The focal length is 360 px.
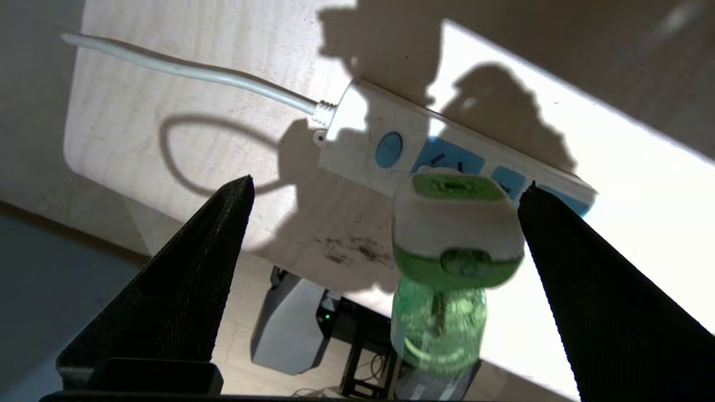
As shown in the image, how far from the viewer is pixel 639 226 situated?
0.776ft

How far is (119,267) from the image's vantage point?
1.154 meters

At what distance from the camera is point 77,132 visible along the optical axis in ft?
0.825

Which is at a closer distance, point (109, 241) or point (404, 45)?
point (404, 45)

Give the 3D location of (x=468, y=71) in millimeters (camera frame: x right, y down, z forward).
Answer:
(65, -80, 215)

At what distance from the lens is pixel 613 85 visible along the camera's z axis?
0.209 metres

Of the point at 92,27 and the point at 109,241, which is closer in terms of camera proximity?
the point at 92,27

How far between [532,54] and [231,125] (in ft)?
0.630

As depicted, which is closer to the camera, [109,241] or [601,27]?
[601,27]

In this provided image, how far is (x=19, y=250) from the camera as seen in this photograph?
42.06 inches

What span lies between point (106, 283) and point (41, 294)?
151 millimetres

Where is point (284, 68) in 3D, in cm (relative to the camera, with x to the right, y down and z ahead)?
(-4.7, -8.7, 22.7)

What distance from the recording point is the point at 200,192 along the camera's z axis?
0.860 ft

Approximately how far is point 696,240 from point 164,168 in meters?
0.364

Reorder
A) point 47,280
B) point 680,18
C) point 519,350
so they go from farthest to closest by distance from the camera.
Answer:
point 47,280 > point 519,350 > point 680,18

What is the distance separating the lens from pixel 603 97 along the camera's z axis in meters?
0.212

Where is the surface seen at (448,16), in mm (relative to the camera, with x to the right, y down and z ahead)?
(52, -109, 207)

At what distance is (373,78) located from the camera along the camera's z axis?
223 mm

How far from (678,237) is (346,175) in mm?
222

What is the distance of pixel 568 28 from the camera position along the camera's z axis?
20.2cm

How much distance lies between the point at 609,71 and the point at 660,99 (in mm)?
35

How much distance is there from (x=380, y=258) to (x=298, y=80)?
0.134 m

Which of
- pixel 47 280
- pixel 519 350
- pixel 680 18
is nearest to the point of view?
pixel 680 18
